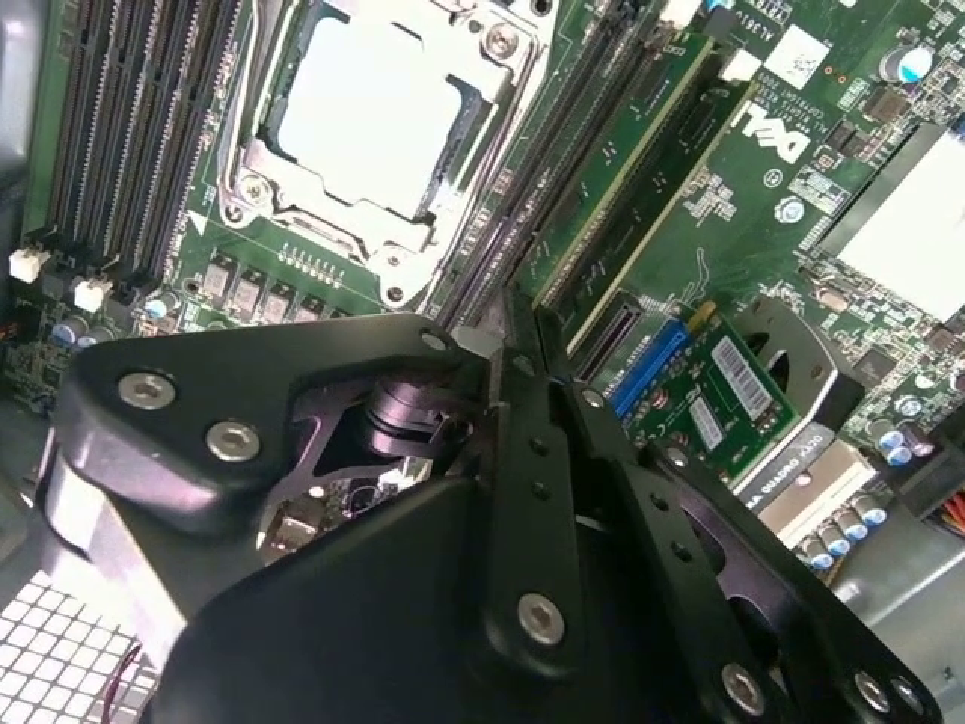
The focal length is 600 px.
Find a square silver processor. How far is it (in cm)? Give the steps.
Position in the image: (397, 109)
Endpoints: (271, 52), (498, 167)
Apparent size = sqrt((498 - 271)^2 + (167 - 52)^2) = 254 px
True size ≈ 6.9 cm
Distance = focal length * true size / apparent size = 600 * 6.9 / 254 = 16.3 cm
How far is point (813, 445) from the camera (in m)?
0.14
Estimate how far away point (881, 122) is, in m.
0.17
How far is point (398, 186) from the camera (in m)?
0.17
